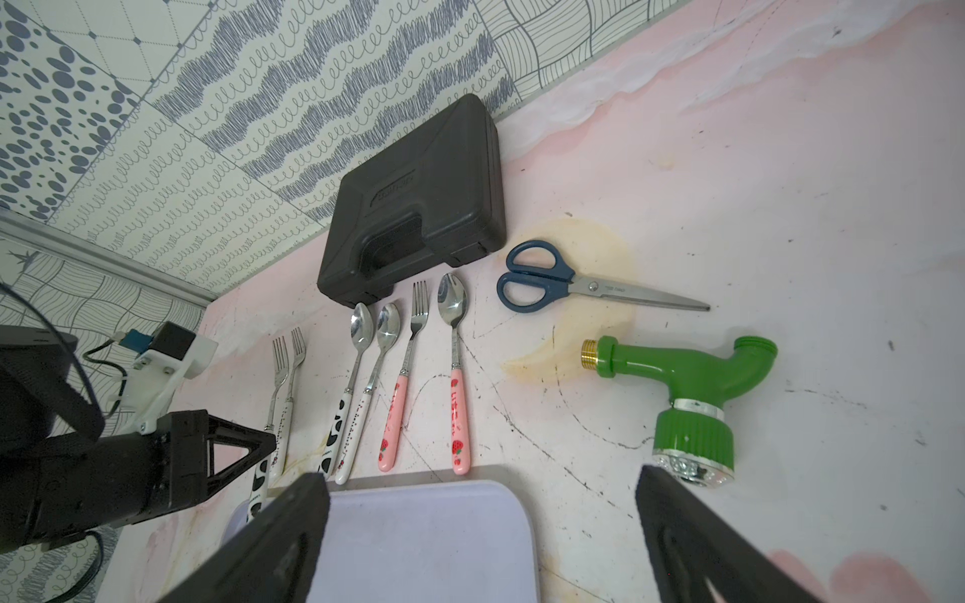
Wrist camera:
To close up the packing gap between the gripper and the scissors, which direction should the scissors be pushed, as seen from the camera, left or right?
left

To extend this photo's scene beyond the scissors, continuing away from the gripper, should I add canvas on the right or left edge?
right

